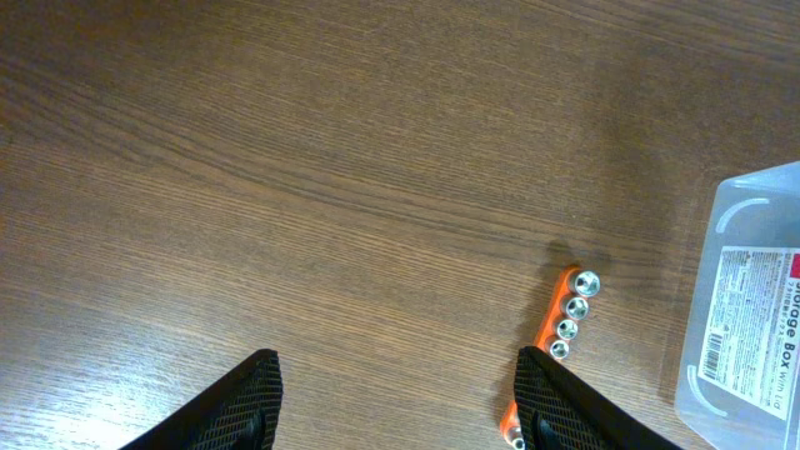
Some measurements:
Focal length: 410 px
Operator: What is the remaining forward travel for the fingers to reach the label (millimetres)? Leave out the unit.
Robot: 82
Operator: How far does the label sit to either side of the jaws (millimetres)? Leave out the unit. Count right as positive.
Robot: 172
